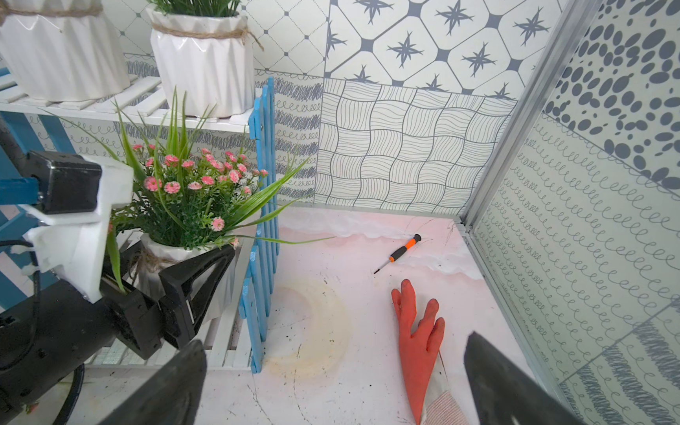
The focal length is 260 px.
Query: How far away from the viewer does the surface at (418,212) sit? Report lengths in centimetres. Just the number.
Result: 68.2
Query: Estimate how far from the lens the surface at (63,286) is. Report lengths in centimetres. Just the number.
Result: 18.0
Query: Could you estimate how far the surface at (434,222) is from the camera? Report lengths in centimetres. Just the number.
Result: 63.7
Query: I need the actual distance from the surface at (222,261) to the surface at (63,286), not the on-screen one. Report lengths in centimetres. Just the number.
Result: 11.1
Query: Length of the straight line joining the surface at (60,245) and the surface at (434,222)? Report lengths in centimetres. Just the number.
Result: 62.0
Query: Which sits closer to the camera, the surface at (619,216) or the surface at (222,261), in this frame?
Result: surface at (222,261)
Query: what depth is the surface at (60,245) at
Report lengths in centimetres. Just the number.
Result: 16.1
